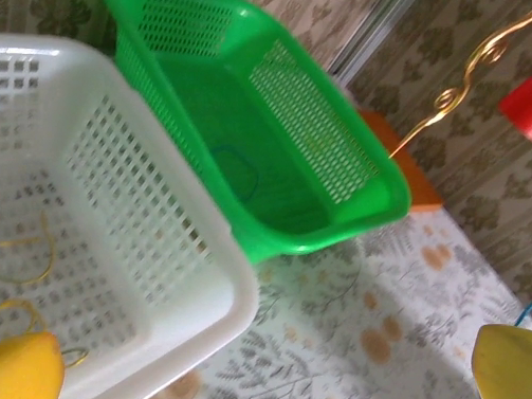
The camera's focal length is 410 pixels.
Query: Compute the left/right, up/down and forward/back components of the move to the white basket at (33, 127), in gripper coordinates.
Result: 19.3 cm to the left, 2.4 cm down and 26.6 cm forward
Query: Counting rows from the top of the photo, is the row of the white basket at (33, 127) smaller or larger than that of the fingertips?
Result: smaller
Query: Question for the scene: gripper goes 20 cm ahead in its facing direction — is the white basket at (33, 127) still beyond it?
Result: yep
